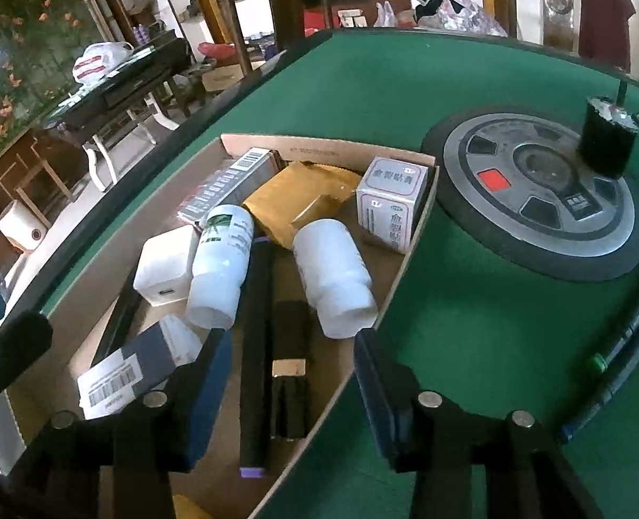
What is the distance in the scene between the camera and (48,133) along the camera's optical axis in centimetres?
106.6

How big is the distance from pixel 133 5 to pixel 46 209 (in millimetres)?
2066

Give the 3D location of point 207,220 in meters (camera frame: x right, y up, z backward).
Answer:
(-0.072, 0.025, -0.199)

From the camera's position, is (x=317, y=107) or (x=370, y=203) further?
(x=317, y=107)

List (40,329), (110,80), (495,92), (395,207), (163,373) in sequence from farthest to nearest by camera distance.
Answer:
(110,80) → (495,92) → (395,207) → (163,373) → (40,329)

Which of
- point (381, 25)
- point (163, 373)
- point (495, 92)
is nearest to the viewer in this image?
point (163, 373)

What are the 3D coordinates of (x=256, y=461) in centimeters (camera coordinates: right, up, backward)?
(-2.5, -8.5, -11.6)

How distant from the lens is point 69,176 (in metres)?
1.910

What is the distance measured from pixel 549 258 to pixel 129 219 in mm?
297

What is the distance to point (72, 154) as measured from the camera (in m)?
1.884

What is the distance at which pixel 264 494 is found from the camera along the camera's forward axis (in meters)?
0.119

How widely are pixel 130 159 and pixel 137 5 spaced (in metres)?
1.740

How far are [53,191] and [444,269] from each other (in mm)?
2689

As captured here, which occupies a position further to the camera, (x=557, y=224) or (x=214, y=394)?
(x=557, y=224)

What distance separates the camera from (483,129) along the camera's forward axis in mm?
260

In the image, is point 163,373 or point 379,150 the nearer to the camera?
point 163,373

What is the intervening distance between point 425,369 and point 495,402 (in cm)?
4.2

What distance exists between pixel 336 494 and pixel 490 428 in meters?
0.090

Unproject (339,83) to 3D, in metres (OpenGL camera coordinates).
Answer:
(0.030, 0.227, -0.376)

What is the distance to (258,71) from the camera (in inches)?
18.53

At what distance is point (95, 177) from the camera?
172.7cm

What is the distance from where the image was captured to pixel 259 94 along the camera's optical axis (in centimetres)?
40.1

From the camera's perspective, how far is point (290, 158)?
247 mm
